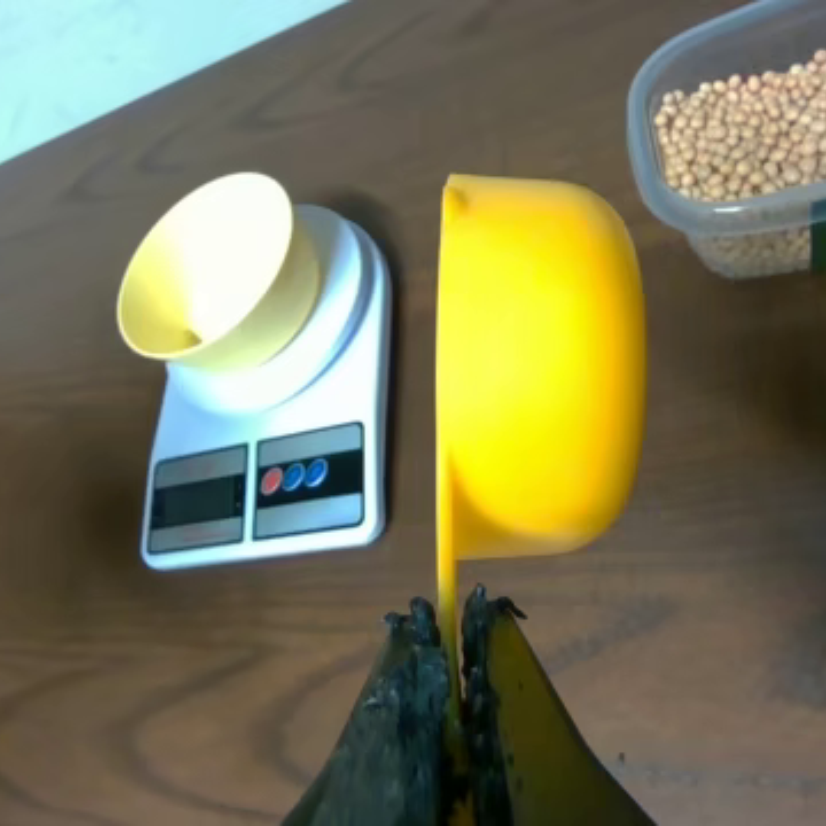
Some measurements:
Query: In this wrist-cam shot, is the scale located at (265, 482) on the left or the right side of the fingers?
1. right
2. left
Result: 2
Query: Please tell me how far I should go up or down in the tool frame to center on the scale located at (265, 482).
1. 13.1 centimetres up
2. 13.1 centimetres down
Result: 2
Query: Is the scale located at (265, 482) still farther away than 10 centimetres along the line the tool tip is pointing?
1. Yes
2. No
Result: 1
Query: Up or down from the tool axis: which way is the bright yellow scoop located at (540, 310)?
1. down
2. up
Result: 2
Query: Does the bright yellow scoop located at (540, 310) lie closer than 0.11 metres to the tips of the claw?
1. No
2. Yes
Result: 2
